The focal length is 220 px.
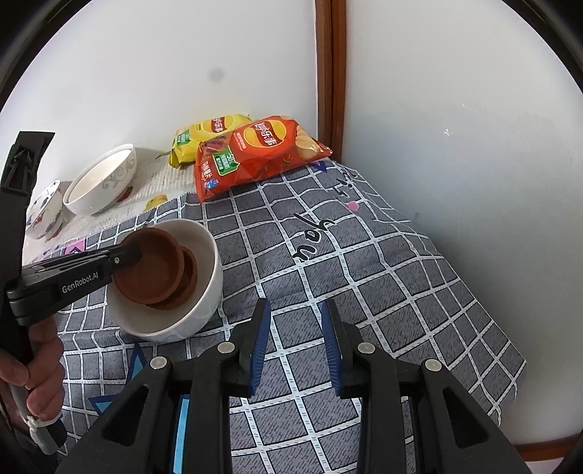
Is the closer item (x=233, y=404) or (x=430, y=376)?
(x=430, y=376)

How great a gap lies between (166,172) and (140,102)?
0.640 ft

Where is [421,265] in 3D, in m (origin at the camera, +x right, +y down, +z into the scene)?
(0.136, 0.018, 0.217)

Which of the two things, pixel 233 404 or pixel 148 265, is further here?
pixel 148 265

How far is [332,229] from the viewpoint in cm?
23.9

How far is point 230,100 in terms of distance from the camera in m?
0.41

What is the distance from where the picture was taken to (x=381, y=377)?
0.199 feet

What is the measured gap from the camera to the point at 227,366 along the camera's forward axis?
2.75 inches

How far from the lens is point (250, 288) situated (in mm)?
207

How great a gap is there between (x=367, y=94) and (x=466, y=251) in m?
0.35

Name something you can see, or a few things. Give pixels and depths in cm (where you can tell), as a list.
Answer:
- grey checked cloth [364,292]: 20.5 cm
- plain white bowl [204,292]
- brown saucer [148,268]: 17.0 cm

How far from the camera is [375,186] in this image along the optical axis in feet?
1.51

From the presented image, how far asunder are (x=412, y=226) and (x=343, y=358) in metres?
0.28

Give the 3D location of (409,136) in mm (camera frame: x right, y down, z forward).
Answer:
(192, -192, 314)

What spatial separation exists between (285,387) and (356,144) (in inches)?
19.65

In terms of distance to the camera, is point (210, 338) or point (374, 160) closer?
point (210, 338)

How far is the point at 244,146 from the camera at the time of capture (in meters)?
0.29

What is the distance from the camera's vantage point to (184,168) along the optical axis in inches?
14.61
